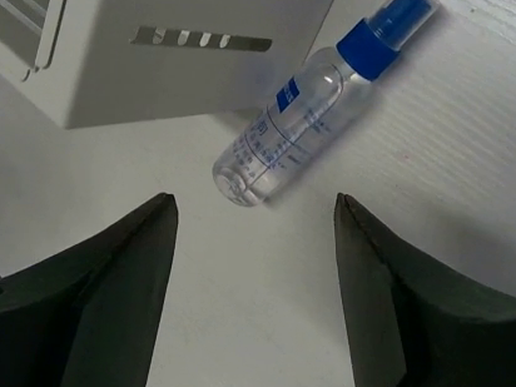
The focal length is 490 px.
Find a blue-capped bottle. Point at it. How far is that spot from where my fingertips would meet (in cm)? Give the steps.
Where the fingertips would meet: pixel (255, 206), depth ≈ 14.9 cm
Blue-capped bottle: pixel (321, 100), depth ≈ 21.4 cm
Ahead = object depth - fingertip depth = 21.4 - 14.9 = 6.5 cm
Right of the fingertips ≈ 2.6 cm
Down from the fingertips ≈ -3.9 cm
Distance = √(ahead² + right² + down²) = √(6.5² + 2.6² + (-3.9)²) = 8.0 cm
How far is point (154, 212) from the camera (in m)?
0.126
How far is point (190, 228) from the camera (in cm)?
30.1
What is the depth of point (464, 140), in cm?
20.6
